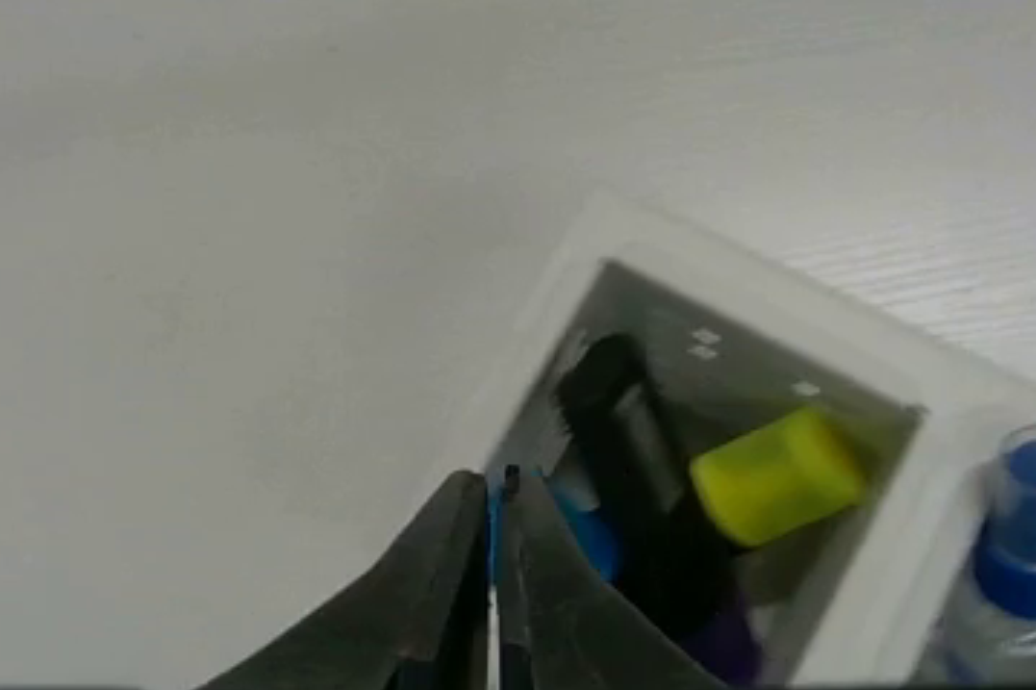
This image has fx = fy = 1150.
Prompt: Once the picture is rotated 180 degrees, which would have the smaller top-origin y pixel value, the black marker at (616,425) or the blue-capped bottle at (1025,541)?
Response: the blue-capped bottle

Prompt: Sweeping a ruler's edge top-to-bottom across the picture, which object does it meet first, the blue-capped bottle at (1025,541) or the black marker at (616,425)?
Response: the black marker

Prompt: Between the claim that the black marker at (616,425) is further left than the yellow highlighter at (783,472) and the claim that the yellow highlighter at (783,472) is further left than the black marker at (616,425), which is correct, the second claim or the first claim?
Response: the first claim

Prompt: If the arm must approach the blue-capped bottle at (1025,541) from the side without crossing over the yellow highlighter at (783,472) in the image, should it come from the left or right?
Response: right

Prompt: To fix the centring error on the blue-capped bottle at (1025,541), should the camera be rotated left or right?
Response: right

